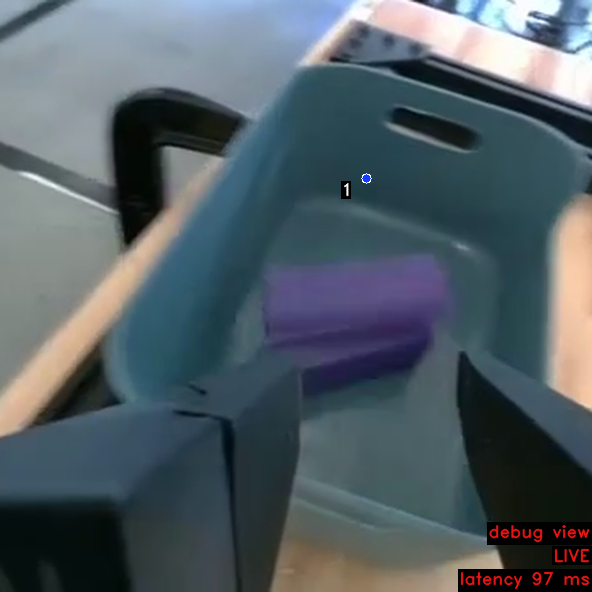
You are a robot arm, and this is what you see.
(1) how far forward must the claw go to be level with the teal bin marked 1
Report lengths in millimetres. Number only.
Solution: 204
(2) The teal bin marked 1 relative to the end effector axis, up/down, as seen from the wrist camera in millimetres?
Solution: 3 up
